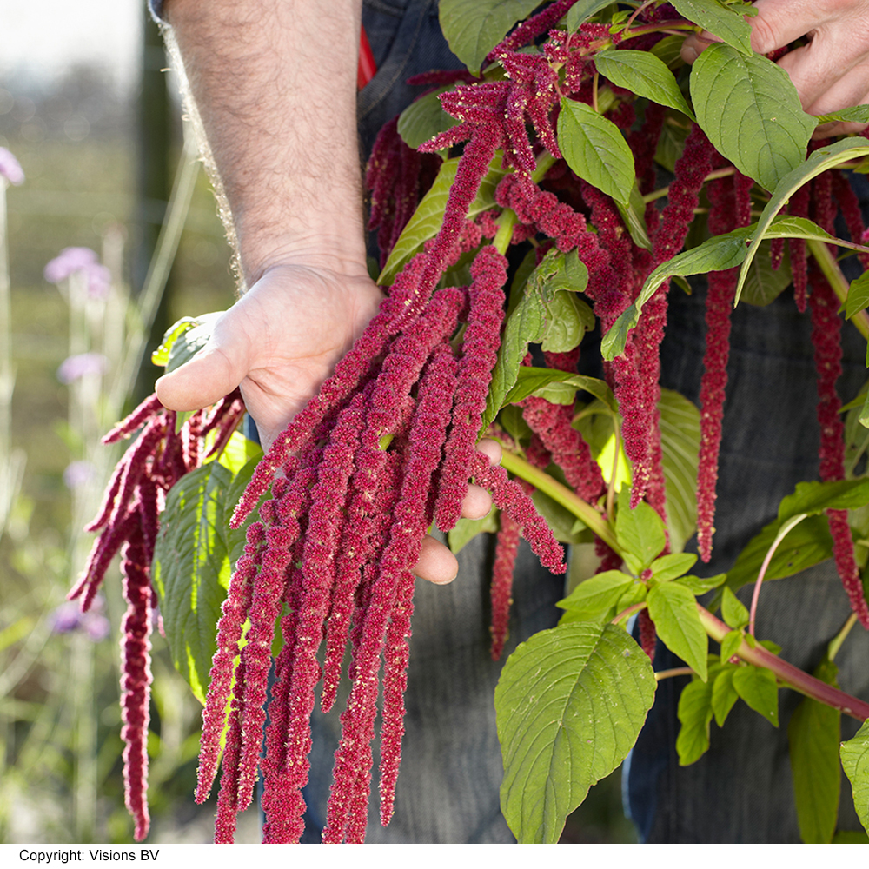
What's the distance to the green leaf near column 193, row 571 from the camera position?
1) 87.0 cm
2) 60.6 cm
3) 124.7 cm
2

